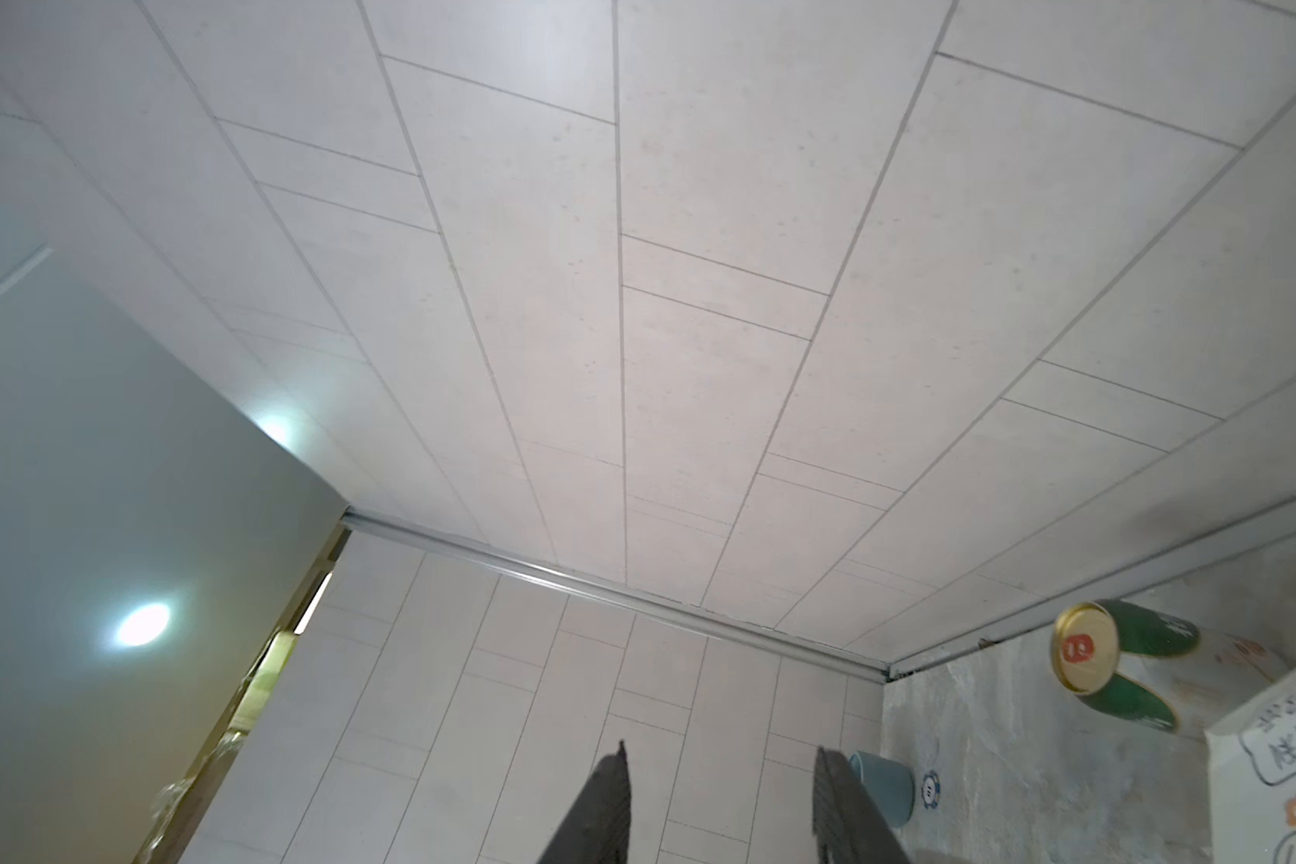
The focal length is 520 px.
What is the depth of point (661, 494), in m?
0.59
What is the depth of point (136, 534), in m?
1.30
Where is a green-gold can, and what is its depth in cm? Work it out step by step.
Position in the image: (1149, 669)
Opposite edges: (1146, 725), (1179, 619)
Size in pixels = √((1179 − 1146)² + (725 − 619)²) = 111 px
True size ≈ 6.2 cm
Depth = focal length × true size / size in pixels = 520 × 6.2 / 111 = 29.0 cm
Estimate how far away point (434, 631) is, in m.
0.86
